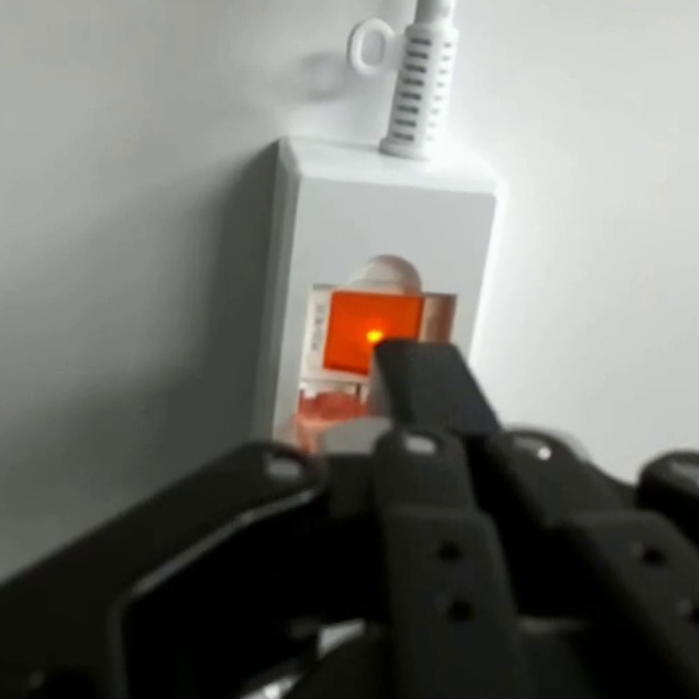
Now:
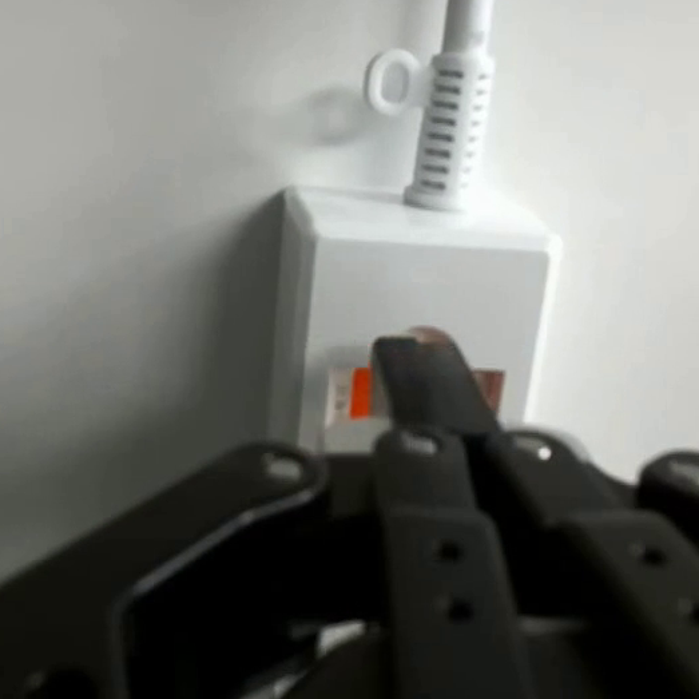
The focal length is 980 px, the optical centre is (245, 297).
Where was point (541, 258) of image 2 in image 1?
[491, 199]
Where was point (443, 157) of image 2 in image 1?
[412, 112]
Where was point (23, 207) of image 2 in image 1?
[50, 151]
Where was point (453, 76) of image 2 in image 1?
[423, 44]
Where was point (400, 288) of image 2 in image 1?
[370, 222]
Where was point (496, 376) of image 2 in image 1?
[450, 299]
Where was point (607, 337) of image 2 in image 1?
[558, 277]
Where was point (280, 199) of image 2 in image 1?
[274, 148]
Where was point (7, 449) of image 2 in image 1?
[31, 364]
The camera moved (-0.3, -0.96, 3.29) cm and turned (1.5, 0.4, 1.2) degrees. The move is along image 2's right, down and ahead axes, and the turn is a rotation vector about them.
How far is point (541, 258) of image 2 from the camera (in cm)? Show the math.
In image 1: (491, 199)
Lens distortion: small
Without the rotation = (491, 199) rotated by (-1.5, -0.4, -1.2) degrees = (481, 220)
Disparity in x = 481 − 541 = -60 px
Pixels from centre = 481 − 245 = 236 px
Depth = (focal length × move right − pixels from centre × move ahead) ÷ disparity = (980 × (-0.3) − 236 × 3.29) ÷ (-60) = (-294 − 776.44) ÷ (-60) = -1070.44 ÷ (-60) = 17.8 cm
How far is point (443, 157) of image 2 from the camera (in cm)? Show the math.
In image 1: (412, 112)
Lens distortion: small
Without the rotation = (412, 112) rotated by (-1.5, -0.4, -1.2) degrees = (401, 135)
Disparity in x = 401 − 443 = -42 px
Pixels from centre = 401 − 245 = 156 px
Depth = (focal length × move right − pixels from centre × move ahead) ÷ disparity = (980 × (-0.3) − 156 × 3.29) ÷ (-42) = (-294 − 513.24) ÷ (-42) = -807.24 ÷ (-42) = 19.2 cm
